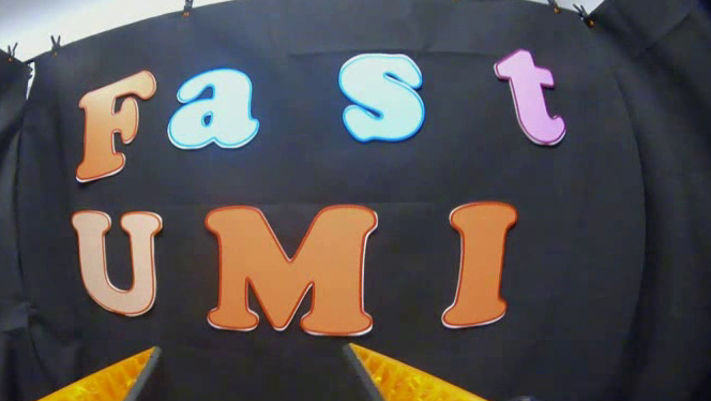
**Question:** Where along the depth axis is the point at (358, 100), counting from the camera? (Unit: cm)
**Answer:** roughly 74.8 centimetres

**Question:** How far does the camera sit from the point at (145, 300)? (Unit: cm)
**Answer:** roughly 69.9 centimetres

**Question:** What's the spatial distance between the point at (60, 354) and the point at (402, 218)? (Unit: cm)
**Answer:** roughly 110.7 centimetres

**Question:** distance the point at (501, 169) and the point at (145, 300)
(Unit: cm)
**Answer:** roughly 89.0 centimetres

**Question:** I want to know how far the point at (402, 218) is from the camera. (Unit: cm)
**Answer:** roughly 71.1 centimetres

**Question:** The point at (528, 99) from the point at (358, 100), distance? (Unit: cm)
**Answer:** roughly 42.3 centimetres

